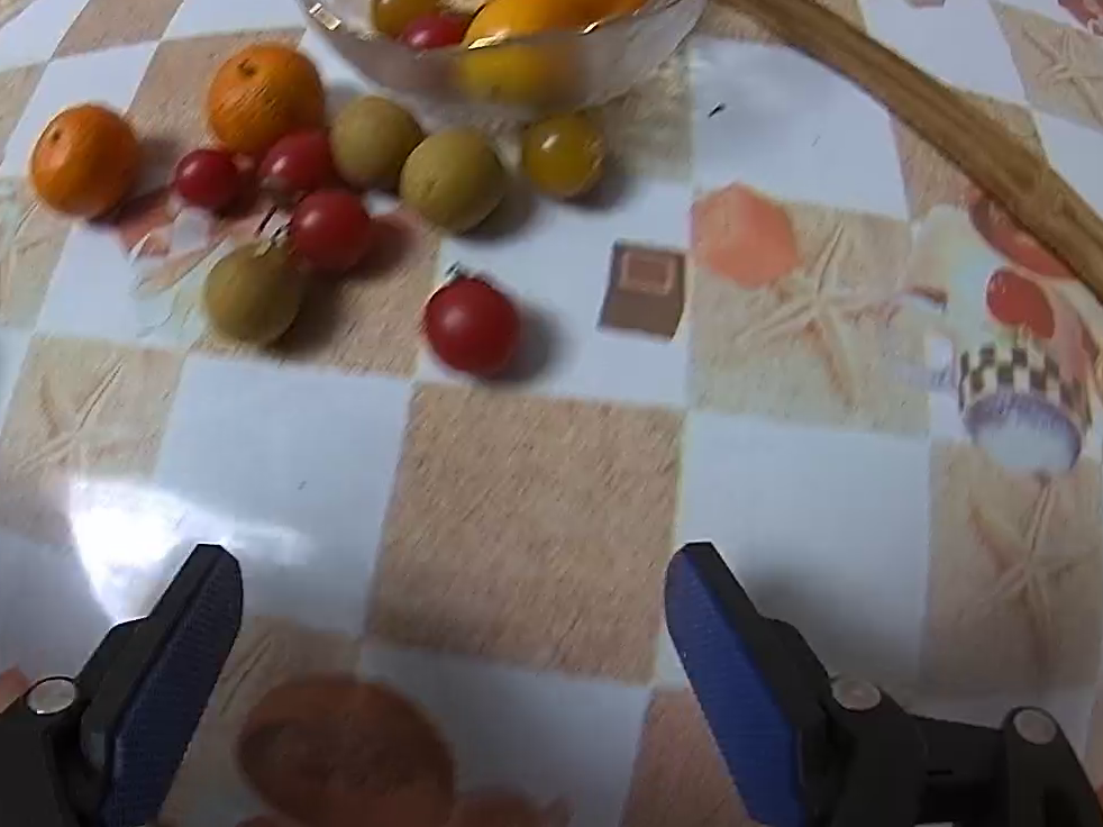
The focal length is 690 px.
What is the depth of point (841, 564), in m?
0.138
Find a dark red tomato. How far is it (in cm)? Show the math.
Pixel: (471, 321)
Opposite edges: (424, 314), (519, 336)
Size in the image = √((519 - 424)² + (336 - 314)²) = 98 px
Physical size ≈ 2.2 cm
Distance from the camera = focal length × physical size / size in the image = 690 × 2.2 / 98 = 15.5 cm
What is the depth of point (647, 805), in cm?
12.8
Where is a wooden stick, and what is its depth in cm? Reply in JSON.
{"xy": [964, 134], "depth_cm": 15.9}
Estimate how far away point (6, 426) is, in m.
0.188
